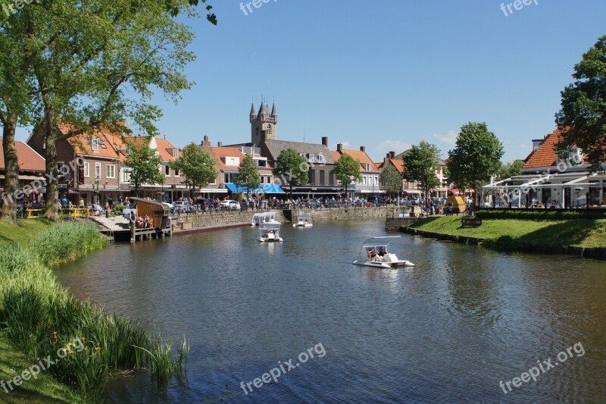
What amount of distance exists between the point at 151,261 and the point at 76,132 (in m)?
11.3

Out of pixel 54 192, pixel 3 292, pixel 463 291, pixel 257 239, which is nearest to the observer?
pixel 3 292

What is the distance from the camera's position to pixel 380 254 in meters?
33.1

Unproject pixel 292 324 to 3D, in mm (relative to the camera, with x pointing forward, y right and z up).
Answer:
(18656, -393, -4392)

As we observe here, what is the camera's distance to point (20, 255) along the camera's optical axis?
22.0 meters

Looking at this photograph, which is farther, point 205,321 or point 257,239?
point 257,239

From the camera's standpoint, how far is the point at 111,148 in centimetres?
7075

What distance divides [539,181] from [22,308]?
155 feet

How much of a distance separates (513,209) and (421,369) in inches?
1414

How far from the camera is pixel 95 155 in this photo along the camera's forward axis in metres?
65.4

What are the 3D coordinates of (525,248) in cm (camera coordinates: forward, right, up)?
(3859, 1646, -348)

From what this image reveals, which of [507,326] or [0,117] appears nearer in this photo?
[507,326]

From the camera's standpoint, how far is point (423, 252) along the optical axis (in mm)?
39188

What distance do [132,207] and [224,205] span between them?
48.5 feet

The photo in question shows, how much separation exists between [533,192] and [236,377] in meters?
53.9

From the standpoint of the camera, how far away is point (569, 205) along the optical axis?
2130 inches

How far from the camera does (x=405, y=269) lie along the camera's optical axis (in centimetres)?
3122

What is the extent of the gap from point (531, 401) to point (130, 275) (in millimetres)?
22180

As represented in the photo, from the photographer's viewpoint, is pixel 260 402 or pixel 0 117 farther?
pixel 0 117

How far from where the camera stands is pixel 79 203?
5847 cm

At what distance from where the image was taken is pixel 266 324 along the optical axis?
736 inches

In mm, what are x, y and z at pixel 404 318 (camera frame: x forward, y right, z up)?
(19484, 3780, -4361)

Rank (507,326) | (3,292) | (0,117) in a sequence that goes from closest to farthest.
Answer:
(3,292) → (507,326) → (0,117)
